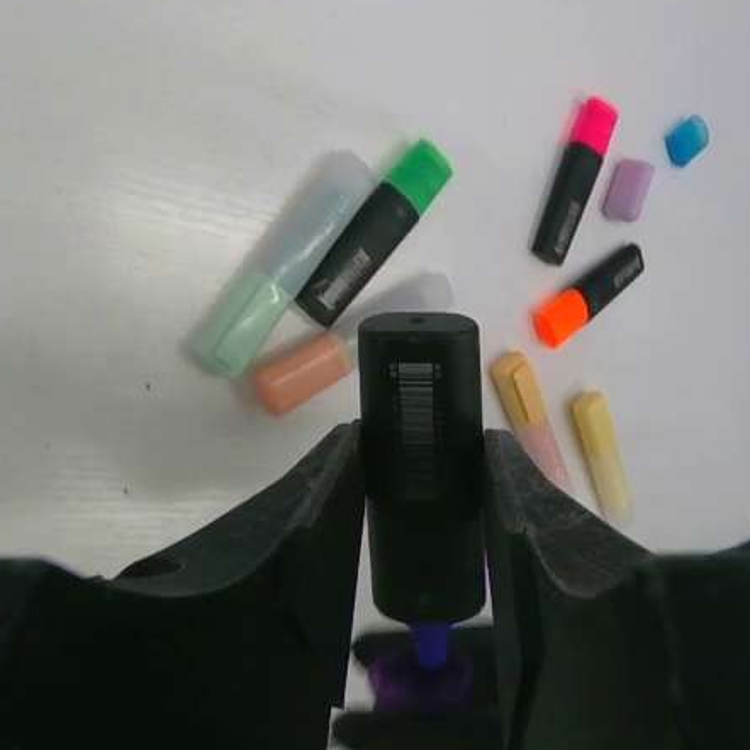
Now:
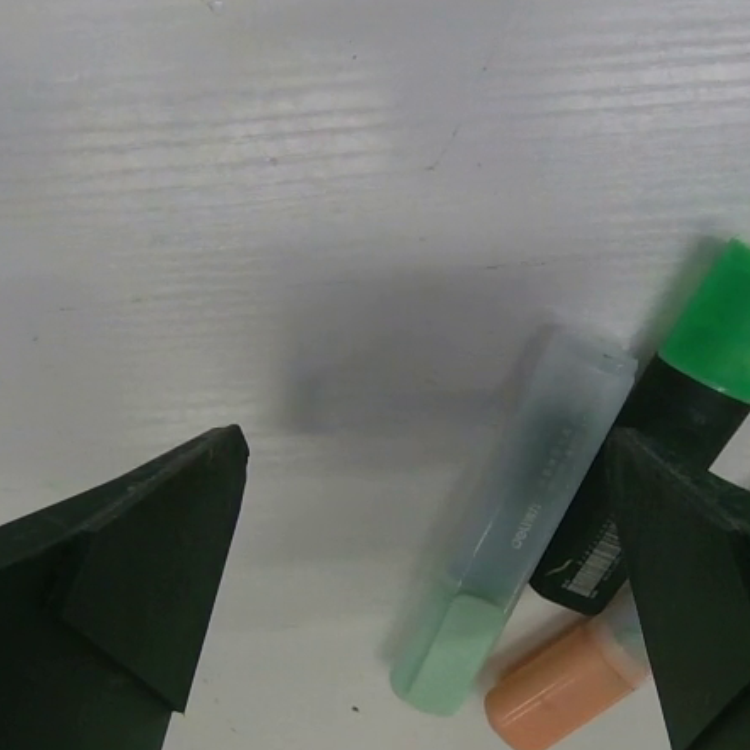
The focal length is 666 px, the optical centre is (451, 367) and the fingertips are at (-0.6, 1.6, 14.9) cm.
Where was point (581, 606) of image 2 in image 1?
[323, 318]
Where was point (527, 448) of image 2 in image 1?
[320, 204]
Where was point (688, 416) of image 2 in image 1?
[395, 210]
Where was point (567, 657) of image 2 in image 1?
[314, 349]
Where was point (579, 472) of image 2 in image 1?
[344, 223]
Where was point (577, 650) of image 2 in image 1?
[320, 345]
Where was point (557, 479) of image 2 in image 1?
[333, 223]
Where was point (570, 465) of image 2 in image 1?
[341, 218]
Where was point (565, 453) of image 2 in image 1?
[339, 210]
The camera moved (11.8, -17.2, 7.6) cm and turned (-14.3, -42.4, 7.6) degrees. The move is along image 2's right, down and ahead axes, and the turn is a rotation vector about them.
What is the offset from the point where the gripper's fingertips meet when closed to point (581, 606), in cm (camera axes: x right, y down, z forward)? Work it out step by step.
Same point in image 1: (323, 318)
Lens distortion: small
Corrected for the turn = (323, 318) rotated by (14.3, 42.4, -7.6) degrees = (848, 97)
Shift in y = 97 − 606 = -509 px
Pixels from centre = 97 − 367 = -270 px
Depth = (focal length × move down − pixels from centre × move ahead) ÷ shift = (666 × (-17.2) − (-270) × 7.6) ÷ (-509) = (-11455.2 − (-2052)) ÷ (-509) = -9403.2 ÷ (-509) = 18.5 cm
Right of the camera = (x − centre x) × depth ÷ focal length = (581 − 451) × 18.5 ÷ 666 = 3.6 cm
Down from the camera = (y − centre y) × depth ÷ focal length = (606 − 367) × 18.5 ÷ 666 = 6.6 cm
Offset = (right, down, depth) − fingertips = (3.6, 6.6, 18.5) − (-0.6, 1.6, 14.9) = (4.2, 5.0, 3.6) cm
Between the fingers? no
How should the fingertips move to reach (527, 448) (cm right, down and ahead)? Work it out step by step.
Same point in image 1: (320, 204)
Lens distortion: small
Corrected for the turn = (320, 204) rotated by (14.3, 42.4, -7.6) degrees = (829, -49)
Shift in y = -49 − 448 = -497 px
Pixels from centre = -49 − 367 = -416 px
Depth = (focal length × move down − pixels from centre × move ahead) ÷ shift = (666 × (-17.2) − (-416) × 7.6) ÷ (-497) = (-11455.2 − (-3161.6)) ÷ (-497) = -8293.6 ÷ (-497) = 16.7 cm
Right of the camera = (x − centre x) × depth ÷ focal length = (527 − 451) × 16.7 ÷ 666 = 1.9 cm
Down from the camera = (y − centre y) × depth ÷ focal length = (448 − 367) × 16.7 ÷ 666 = 2.0 cm
Offset = (right, down, depth) − fingertips = (1.9, 2.0, 16.7) − (-0.6, 1.6, 14.9) = (2.5, 0.4, 1.8) cm
Between the fingers? maybe
